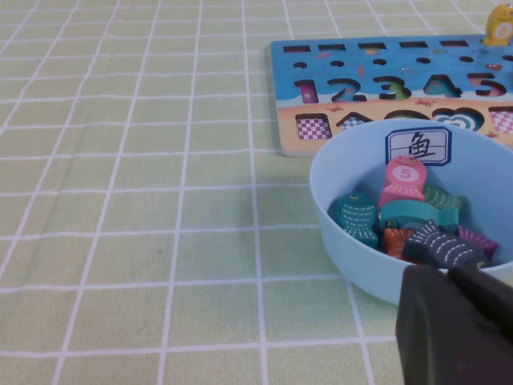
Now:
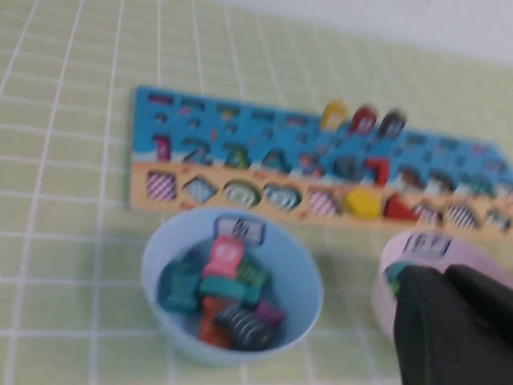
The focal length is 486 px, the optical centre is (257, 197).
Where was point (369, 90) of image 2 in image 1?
out of view
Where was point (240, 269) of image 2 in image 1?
[427, 194]
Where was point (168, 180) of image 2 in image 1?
[320, 121]
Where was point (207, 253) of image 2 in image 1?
[380, 183]
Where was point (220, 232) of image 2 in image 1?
[393, 153]
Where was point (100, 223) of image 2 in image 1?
[253, 170]
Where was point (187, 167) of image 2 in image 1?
[337, 105]
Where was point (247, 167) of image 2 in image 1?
[407, 97]
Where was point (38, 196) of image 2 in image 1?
[188, 154]
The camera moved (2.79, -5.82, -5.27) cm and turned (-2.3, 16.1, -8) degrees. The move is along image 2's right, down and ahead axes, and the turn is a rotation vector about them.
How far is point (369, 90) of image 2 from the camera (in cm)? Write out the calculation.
In image 1: out of view, so can't triangulate
Depth by eye ≈ 65.5 cm
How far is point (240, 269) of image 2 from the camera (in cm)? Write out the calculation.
In image 1: (427, 194)
Lens distortion: small
Corrected for the turn = (427, 194) rotated by (2.3, -16.1, 8) degrees = (285, 188)
Shift in y = 188 - 269 = -81 px
Pixels from centre = 188 - 197 = -9 px
Depth = (focal length · move down - pixels from centre · move ahead) / shift = (486 · (-5.82) - (-9) · (-5.27)) / (-81) = (-2828.52 - 47.43) / (-81) = -2875.95 / (-81) = 35.5 cm
